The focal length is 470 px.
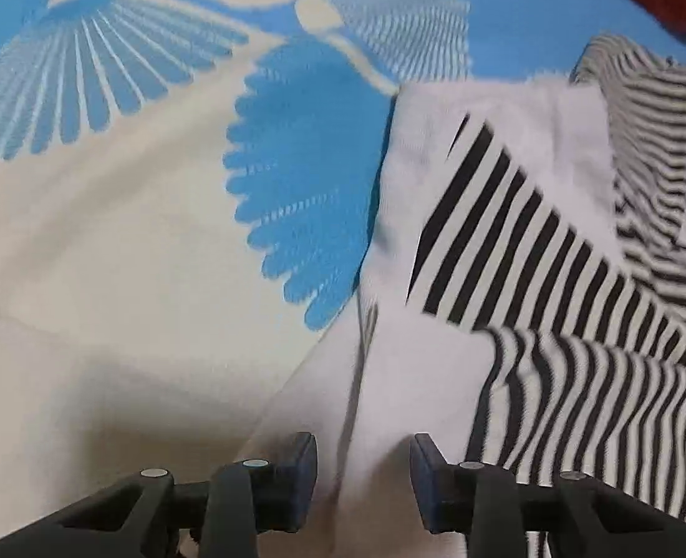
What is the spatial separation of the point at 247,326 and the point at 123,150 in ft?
0.349

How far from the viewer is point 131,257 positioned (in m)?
0.184

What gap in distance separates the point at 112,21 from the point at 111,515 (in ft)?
0.876

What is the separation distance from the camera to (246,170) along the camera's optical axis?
0.692 ft

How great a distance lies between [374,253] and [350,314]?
0.097ft

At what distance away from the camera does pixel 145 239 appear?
0.188 metres

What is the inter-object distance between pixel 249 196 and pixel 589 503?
7.14 inches

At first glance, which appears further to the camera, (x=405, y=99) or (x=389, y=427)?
(x=405, y=99)

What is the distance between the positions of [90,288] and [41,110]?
0.109 meters

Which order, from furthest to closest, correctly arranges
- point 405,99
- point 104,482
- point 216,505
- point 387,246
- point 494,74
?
point 494,74
point 405,99
point 387,246
point 104,482
point 216,505

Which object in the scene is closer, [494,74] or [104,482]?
[104,482]

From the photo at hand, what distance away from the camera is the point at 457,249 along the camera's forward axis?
0.206m

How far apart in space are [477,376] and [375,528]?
80 millimetres

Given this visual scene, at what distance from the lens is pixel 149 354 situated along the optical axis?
0.570ft

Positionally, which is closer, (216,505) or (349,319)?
(216,505)

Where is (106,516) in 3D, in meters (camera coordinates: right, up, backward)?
(-0.048, -0.045, -0.074)

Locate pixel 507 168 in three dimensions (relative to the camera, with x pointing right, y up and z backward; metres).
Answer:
(0.082, 0.057, -0.219)

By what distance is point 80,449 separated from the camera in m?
0.153

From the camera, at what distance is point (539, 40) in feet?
1.065

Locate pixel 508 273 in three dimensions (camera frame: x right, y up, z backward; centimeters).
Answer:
(8.1, 0.4, -21.8)

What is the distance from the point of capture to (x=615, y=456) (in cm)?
20.6

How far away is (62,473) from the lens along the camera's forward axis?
0.148 metres

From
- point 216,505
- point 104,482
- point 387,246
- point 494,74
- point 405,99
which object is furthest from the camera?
point 494,74
